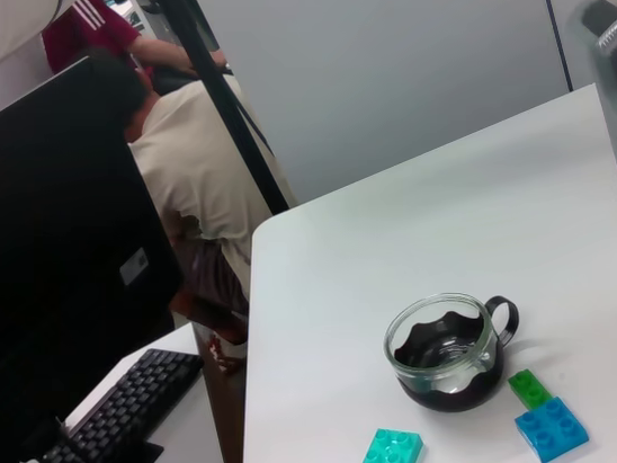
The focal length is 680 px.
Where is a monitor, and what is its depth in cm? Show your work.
Position in the image: (53, 261)
Edges: (72, 65), (72, 410)
Apparent size = 410 − 65 = 345 px
Actual size ≈ 41.1 cm
Depth = focal length × actual size / apparent size = 680 × 41.1 / 345 = 81.0 cm
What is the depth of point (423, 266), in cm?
60.3
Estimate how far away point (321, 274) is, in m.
0.661
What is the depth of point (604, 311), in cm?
47.3
